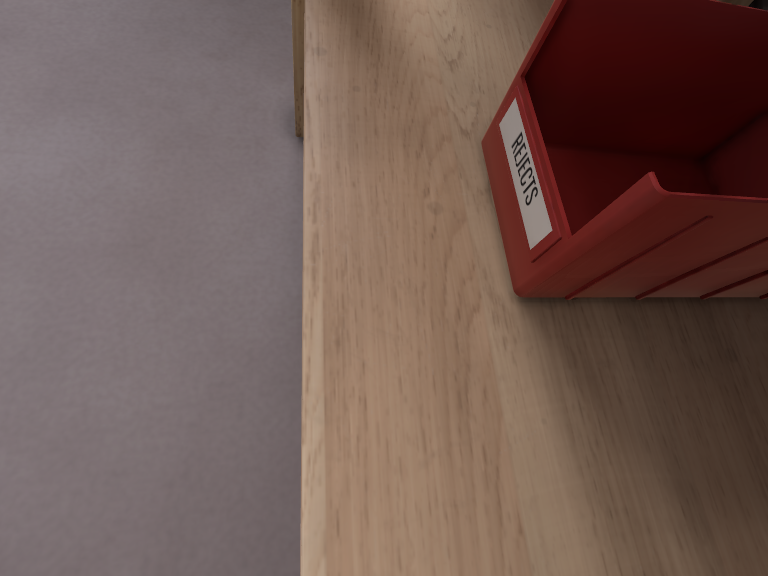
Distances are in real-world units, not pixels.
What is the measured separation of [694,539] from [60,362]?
57.7cm

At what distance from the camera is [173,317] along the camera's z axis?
0.458 meters

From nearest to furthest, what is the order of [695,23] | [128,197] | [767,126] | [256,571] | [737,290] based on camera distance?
1. [695,23]
2. [737,290]
3. [767,126]
4. [256,571]
5. [128,197]

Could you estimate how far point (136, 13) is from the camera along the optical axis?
2.086 ft

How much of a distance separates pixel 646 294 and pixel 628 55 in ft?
0.538

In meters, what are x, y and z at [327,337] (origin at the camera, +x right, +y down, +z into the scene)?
(-0.035, 0.030, 0.233)

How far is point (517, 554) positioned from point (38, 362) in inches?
19.59

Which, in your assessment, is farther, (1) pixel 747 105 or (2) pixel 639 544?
(1) pixel 747 105

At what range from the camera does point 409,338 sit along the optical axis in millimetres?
243

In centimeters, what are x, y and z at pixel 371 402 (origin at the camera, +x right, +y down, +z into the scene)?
(-0.7, 6.7, 22.3)

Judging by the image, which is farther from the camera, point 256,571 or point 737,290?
point 256,571

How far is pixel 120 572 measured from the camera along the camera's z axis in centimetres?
35.9

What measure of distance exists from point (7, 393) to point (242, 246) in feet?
0.938

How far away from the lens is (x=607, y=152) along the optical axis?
0.341 m

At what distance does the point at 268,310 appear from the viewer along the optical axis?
483 mm

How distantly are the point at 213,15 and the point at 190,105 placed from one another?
0.216 meters

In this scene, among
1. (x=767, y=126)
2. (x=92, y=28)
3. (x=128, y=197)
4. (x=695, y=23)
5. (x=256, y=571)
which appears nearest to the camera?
(x=695, y=23)

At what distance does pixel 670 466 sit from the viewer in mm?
242

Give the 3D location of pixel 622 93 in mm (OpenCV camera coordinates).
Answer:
(179, -146, 286)

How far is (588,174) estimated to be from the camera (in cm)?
32.7

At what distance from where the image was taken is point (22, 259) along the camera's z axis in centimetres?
45.1

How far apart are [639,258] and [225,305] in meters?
0.432

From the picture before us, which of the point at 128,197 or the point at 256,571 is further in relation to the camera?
the point at 128,197
